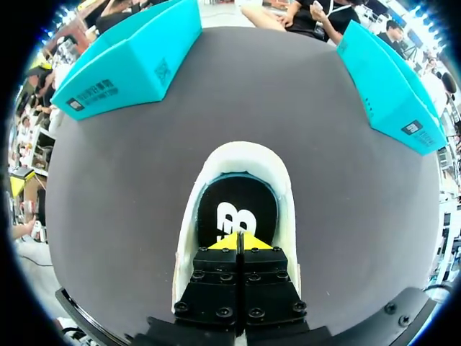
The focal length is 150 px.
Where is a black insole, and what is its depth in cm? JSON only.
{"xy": [245, 202], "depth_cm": 10.3}
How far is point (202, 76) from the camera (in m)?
0.231
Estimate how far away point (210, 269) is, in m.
0.068
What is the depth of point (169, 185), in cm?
19.2
